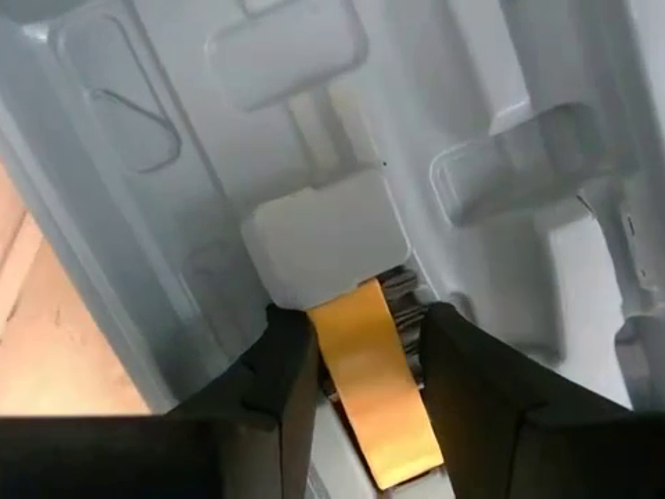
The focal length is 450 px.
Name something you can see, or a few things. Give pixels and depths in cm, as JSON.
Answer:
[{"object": "moulded block", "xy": [317, 243], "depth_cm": 9.3}]

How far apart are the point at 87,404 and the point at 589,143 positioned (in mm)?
137

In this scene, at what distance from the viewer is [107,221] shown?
0.317 ft

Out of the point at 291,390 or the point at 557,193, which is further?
the point at 557,193

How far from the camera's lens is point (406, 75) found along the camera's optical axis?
0.323ft

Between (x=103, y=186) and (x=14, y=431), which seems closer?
(x=14, y=431)

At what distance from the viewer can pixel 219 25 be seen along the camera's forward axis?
9.4 centimetres

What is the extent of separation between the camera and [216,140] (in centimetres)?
9.8

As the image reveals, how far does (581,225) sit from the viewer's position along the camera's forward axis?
0.10 meters

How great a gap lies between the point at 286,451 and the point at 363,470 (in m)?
0.05

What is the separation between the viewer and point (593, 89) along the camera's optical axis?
0.10 meters

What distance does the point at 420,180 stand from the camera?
0.333 feet

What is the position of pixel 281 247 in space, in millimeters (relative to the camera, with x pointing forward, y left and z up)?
(93, 10, 0)

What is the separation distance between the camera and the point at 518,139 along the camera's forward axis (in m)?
0.10

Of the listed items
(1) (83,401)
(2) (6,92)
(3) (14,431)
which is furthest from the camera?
(1) (83,401)

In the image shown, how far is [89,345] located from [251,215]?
0.06 m

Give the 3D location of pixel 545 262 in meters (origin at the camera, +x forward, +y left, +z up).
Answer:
(0.100, -0.047, -0.003)

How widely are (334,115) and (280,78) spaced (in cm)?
1.4
